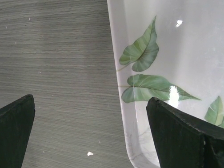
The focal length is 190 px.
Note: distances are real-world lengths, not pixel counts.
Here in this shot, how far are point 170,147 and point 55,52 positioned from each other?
6.97 inches

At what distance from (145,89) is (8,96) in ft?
0.69

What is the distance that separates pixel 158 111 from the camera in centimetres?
12.8

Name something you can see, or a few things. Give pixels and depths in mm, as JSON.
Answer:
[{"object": "tray", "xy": [197, 57], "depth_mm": 182}]

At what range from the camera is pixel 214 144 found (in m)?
0.07

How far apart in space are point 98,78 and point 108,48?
38 millimetres

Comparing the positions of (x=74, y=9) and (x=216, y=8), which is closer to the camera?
(x=216, y=8)

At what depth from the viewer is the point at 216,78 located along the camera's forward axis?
0.18 m

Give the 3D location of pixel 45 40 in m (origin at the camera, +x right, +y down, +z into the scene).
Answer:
(-0.083, -0.055, 0.234)

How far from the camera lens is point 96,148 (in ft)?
0.85

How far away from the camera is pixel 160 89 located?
0.20 meters

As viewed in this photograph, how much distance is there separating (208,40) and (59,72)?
0.17m

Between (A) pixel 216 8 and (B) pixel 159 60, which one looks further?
(B) pixel 159 60

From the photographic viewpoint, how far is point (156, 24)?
18.4 centimetres

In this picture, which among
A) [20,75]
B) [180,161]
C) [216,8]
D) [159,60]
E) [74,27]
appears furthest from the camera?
[20,75]

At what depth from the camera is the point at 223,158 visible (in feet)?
0.22

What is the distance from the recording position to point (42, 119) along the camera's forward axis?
0.28 m

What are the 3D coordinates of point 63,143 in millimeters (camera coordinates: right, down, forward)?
(-71, 87, 277)
